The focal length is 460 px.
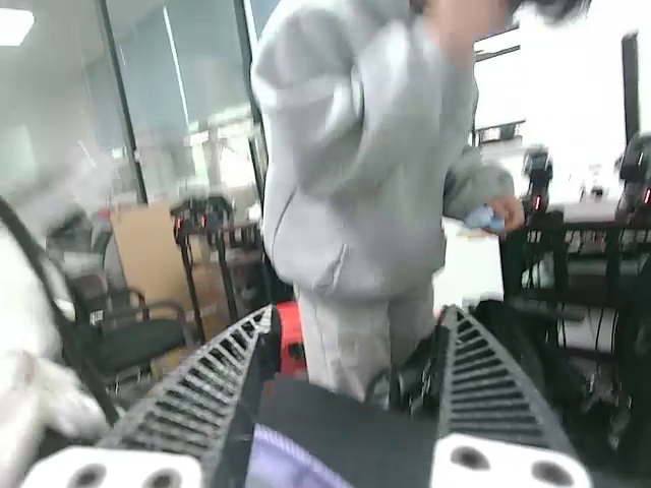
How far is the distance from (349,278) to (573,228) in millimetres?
597

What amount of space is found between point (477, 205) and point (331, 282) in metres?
0.268

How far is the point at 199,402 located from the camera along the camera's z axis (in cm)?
9.4

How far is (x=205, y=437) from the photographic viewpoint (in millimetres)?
86

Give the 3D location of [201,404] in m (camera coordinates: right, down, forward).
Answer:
(-0.024, 0.034, 0.094)

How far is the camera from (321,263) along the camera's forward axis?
2.218 feet

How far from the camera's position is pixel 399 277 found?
67.4 centimetres

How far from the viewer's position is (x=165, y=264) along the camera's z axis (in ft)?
8.210

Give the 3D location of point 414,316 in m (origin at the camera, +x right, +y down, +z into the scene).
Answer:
(0.156, 0.128, 0.755)

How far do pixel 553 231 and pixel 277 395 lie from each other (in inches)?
29.12

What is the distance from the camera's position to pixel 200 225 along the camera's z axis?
2262 millimetres

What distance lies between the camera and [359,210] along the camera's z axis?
63.0 cm

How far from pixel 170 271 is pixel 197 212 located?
44.5 centimetres

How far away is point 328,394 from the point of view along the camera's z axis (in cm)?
59.8

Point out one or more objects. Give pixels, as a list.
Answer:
- pouch [296, 463]
